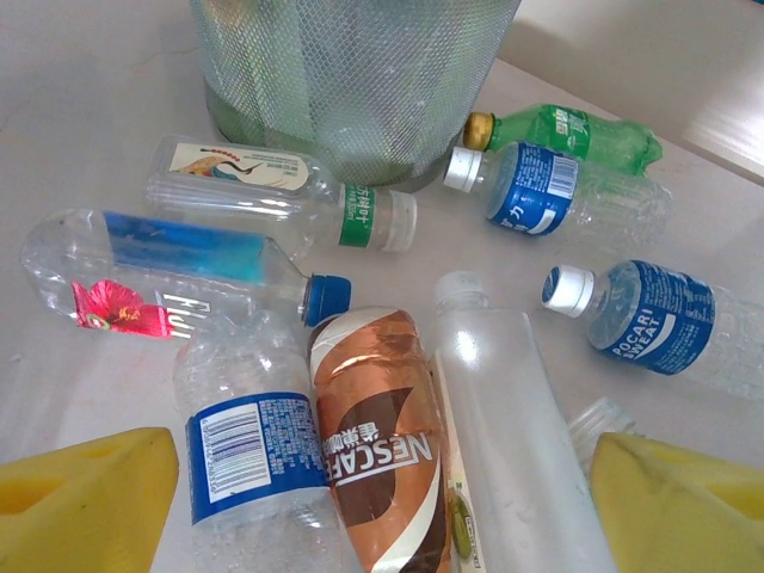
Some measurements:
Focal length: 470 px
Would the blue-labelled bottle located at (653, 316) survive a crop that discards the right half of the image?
no
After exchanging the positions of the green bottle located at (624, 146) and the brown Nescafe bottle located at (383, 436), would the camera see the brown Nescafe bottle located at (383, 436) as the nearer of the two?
no
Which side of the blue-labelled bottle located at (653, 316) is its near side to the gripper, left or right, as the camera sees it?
left
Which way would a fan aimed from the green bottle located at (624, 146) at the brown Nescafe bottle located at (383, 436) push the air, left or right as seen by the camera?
left
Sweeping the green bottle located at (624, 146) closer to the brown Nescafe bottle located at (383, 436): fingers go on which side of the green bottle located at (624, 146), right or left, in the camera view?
right
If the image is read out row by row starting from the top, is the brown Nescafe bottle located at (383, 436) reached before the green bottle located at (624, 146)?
no
